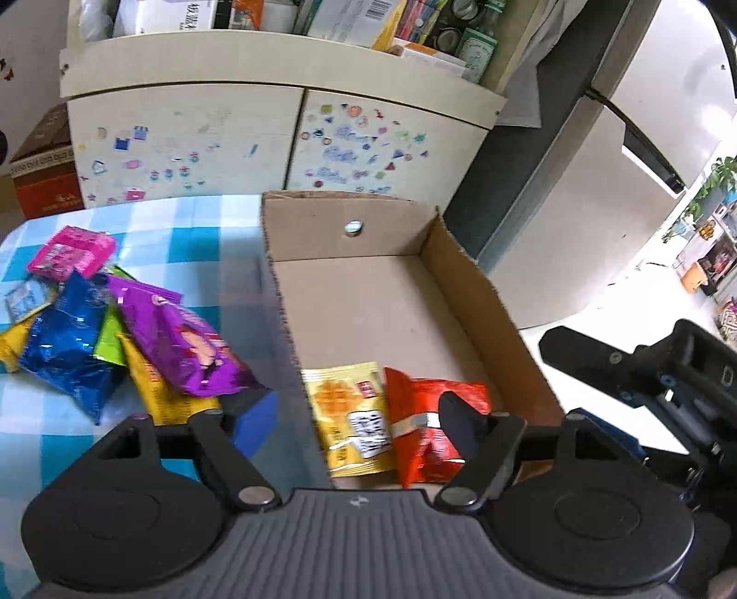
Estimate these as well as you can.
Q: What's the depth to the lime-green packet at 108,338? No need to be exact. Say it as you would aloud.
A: eighteen centimetres
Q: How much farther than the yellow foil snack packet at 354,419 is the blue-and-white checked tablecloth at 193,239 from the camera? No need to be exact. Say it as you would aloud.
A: ten centimetres
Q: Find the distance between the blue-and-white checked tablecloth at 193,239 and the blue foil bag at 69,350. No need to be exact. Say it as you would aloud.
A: eighteen centimetres
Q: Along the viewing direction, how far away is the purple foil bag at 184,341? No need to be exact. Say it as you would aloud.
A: eighteen centimetres
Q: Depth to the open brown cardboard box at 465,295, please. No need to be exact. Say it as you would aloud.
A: thirty-three centimetres
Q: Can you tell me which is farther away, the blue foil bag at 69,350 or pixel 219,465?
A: the blue foil bag at 69,350
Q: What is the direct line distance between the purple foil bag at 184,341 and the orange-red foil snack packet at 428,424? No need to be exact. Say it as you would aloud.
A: sixteen centimetres
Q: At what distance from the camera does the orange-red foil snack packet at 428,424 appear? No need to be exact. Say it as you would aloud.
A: twenty-one centimetres
